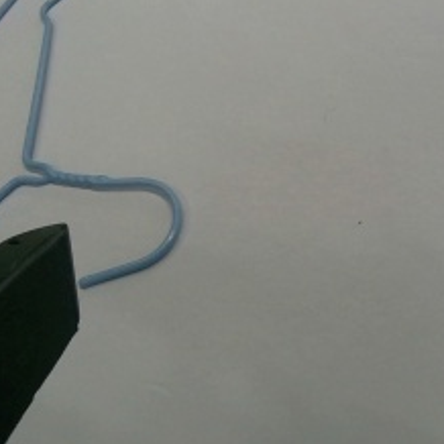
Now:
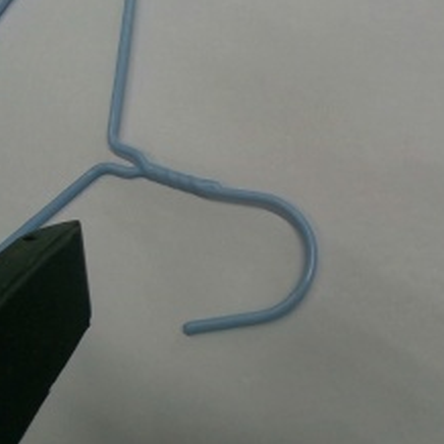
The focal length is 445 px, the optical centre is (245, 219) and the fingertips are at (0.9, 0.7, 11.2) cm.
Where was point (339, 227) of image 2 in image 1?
[198, 193]
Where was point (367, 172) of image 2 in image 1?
[219, 152]
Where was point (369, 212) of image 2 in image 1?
[222, 180]
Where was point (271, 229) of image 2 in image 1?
[148, 203]
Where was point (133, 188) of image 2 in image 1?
[42, 192]
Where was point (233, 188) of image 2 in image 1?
[117, 178]
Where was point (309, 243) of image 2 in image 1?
[175, 207]
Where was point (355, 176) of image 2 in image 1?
[210, 156]
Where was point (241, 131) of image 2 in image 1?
[125, 139]
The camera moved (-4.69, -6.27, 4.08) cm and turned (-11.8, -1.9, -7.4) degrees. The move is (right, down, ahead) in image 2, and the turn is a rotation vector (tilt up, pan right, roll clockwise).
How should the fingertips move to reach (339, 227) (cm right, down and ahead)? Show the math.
Match in image 1: (198, 193)
Lens distortion: small
With the camera's turn undone = (198, 193) rotated by (11.8, 1.9, 7.4) degrees = (221, 94)
Disparity in y = 94 - 227 = -133 px
Pixels from centre = 94 - 219 = -125 px
Depth = (focal length × move down - pixels from centre × move ahead) / disparity = (445 × (-6.27) - (-125) × 4.08) / (-133) = (-2790.15 - (-510)) / (-133) = -2280.15 / (-133) = 17.1 cm
Right of the camera = (x - centre x) × depth / focal length = (339 - 245) × 17.1 / 445 = 3.6 cm
Down from the camera = (y - centre y) × depth / focal length = (227 - 219) × 17.1 / 445 = 0.3 cm
Offset = (right, down, depth) - fingertips = (3.6, 0.3, 17.1) - (0.9, 0.7, 11.2) = (2.7, -0.4, 5.9) cm
Between the fingers? no
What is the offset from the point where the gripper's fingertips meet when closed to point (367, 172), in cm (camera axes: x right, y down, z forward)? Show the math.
Match in image 1: (219, 152)
Lens distortion: small
With the camera's turn undone = (219, 152) rotated by (11.8, 1.9, 7.4) degrees = (248, 52)
Disparity in y = 52 - 172 = -120 px
Pixels from centre = 52 - 219 = -167 px
Depth = (focal length × move down - pixels from centre × move ahead) / disparity = (445 × (-6.27) - (-167) × 4.08) / (-120) = (-2790.15 - (-681.36)) / (-120) = -2108.79 / (-120) = 17.6 cm
Right of the camera = (x - centre x) × depth / focal length = (367 - 245) × 17.6 / 445 = 4.8 cm
Down from the camera = (y - centre y) × depth / focal length = (172 - 219) × 17.6 / 445 = -1.9 cm
Offset = (right, down, depth) - fingertips = (4.8, -1.9, 17.6) - (0.9, 0.7, 11.2) = (3.9, -2.6, 6.4) cm
Between the fingers? no
